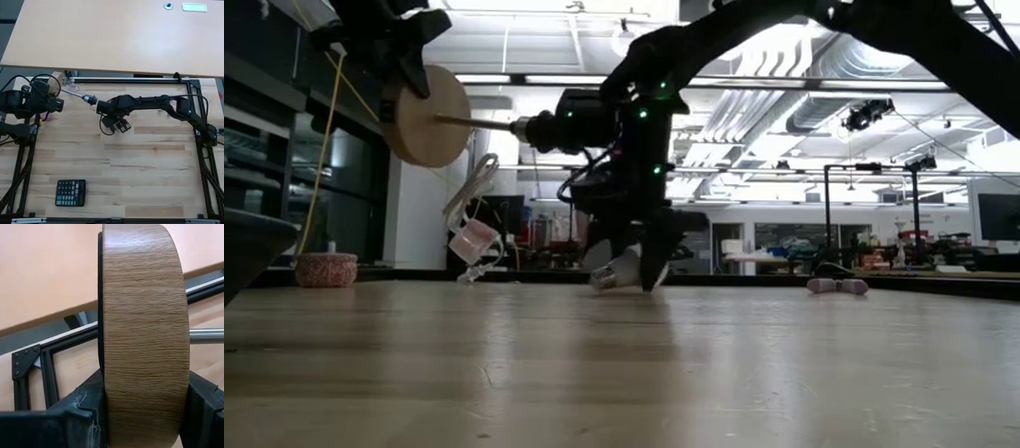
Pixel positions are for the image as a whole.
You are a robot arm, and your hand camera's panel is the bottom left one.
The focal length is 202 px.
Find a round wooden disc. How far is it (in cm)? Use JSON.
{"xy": [142, 323], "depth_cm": 8.1}
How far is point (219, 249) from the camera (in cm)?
55.2
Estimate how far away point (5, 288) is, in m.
0.592
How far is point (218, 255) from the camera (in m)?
0.540
